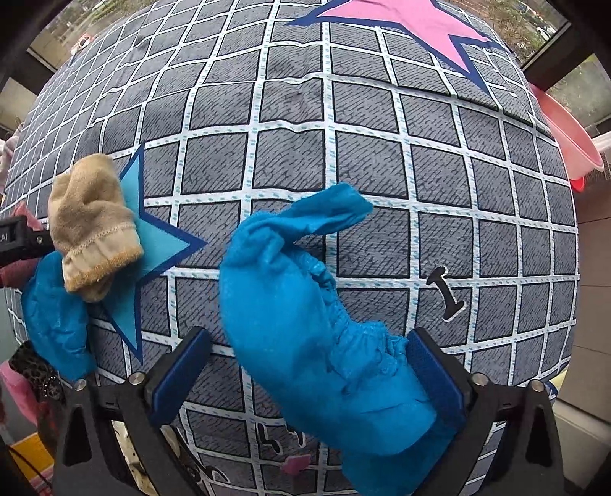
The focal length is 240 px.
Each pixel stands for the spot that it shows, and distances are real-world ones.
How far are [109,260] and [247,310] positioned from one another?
78mm

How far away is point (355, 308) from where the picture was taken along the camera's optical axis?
10.6 centimetres

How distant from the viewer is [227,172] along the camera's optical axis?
0.109 meters

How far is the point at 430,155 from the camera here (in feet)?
0.354

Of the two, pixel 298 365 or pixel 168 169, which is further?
pixel 168 169

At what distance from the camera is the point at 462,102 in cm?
10.7

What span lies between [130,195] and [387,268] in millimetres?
151

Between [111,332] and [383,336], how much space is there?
0.523 feet

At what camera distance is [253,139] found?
10.8 centimetres

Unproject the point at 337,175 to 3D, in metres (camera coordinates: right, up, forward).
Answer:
(0.014, 0.041, 0.106)

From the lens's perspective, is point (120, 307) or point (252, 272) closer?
point (252, 272)

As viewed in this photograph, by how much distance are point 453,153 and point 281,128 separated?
99 millimetres

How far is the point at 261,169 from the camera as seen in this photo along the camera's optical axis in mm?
107

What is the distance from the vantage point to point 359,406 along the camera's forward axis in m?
0.073

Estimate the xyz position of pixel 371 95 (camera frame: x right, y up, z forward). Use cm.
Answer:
(3.7, 9.6, 10.8)

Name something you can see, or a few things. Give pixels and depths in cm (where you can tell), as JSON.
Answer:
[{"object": "pink star", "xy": [412, 26]}, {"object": "crumpled blue shoe cover", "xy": [306, 328], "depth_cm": 7.4}, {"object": "blue star", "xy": [160, 240], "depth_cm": 10.8}, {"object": "pink basin", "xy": [569, 133]}]

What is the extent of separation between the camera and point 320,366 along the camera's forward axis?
7.5cm
